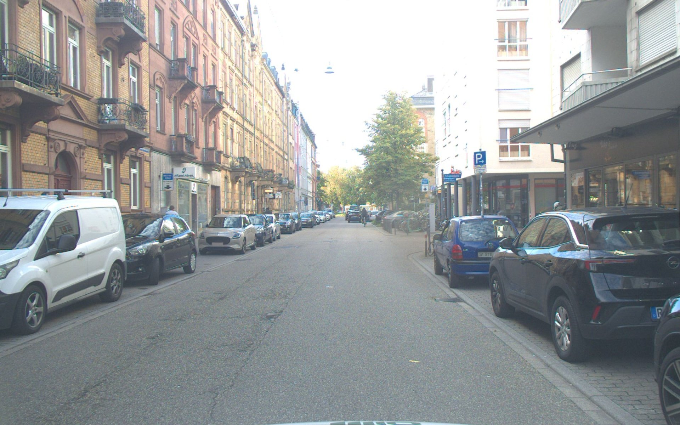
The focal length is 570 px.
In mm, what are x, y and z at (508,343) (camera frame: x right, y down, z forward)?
(1911, 1499, 6720)

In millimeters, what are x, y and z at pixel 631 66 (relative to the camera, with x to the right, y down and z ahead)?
(7124, -3379, 14247)

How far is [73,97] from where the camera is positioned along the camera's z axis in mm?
18095

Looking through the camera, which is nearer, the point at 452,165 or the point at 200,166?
the point at 200,166

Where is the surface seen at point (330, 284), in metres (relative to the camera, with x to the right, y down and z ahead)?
(-0.31, 1.51, 12.03)

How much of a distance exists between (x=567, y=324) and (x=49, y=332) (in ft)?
21.2

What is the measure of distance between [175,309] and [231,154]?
33852 millimetres

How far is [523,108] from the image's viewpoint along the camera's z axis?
33.0 meters

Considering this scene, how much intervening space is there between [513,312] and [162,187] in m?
20.4

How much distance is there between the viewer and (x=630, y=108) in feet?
42.7

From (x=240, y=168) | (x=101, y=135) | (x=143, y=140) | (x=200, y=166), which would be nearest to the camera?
(x=101, y=135)

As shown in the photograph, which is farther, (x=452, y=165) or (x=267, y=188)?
(x=267, y=188)

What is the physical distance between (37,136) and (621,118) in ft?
52.0

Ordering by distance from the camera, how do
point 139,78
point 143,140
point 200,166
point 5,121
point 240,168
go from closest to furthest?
point 5,121, point 143,140, point 139,78, point 200,166, point 240,168

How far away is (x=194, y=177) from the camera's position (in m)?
28.3

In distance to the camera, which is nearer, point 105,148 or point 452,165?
point 105,148

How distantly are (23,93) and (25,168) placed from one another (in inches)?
93.9

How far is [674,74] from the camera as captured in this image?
10006mm

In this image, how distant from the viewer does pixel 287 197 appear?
259 feet

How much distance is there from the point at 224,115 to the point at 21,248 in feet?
109

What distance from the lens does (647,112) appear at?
13.4 meters

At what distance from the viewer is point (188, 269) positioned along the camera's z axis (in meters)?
14.9

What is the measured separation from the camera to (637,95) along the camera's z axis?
11709 mm
